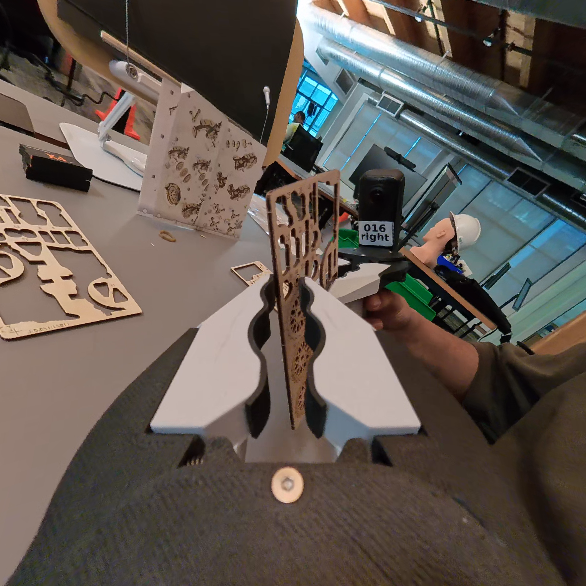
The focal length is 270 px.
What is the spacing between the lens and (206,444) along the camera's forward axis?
0.06 metres

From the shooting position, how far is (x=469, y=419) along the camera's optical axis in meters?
0.07

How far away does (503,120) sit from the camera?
4.09 meters

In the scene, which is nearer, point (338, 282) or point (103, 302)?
point (338, 282)

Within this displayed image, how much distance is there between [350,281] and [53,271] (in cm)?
24.0

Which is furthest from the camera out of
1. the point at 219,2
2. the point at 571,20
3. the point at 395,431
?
the point at 571,20

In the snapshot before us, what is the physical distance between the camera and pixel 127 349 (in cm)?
20.9

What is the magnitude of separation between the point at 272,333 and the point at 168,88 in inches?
12.68

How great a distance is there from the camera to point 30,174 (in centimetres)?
28.7

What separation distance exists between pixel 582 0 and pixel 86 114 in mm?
3759

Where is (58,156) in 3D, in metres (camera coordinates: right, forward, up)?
(-0.272, 0.319, 0.158)

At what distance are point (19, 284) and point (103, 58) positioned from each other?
0.878 ft

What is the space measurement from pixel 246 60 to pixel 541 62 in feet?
16.37

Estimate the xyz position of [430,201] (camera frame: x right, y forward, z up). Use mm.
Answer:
(667, 1312, 437)

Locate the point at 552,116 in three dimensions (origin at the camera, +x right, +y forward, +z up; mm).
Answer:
(3374, 3570, 2276)

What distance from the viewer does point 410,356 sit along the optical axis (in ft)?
0.27

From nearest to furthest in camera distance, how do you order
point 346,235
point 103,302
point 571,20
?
point 103,302
point 346,235
point 571,20

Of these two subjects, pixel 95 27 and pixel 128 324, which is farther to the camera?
pixel 95 27

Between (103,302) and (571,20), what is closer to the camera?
(103,302)

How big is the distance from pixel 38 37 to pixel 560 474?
8.262ft

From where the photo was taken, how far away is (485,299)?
1542mm

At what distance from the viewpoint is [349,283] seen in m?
0.21

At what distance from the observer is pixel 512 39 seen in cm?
366.6
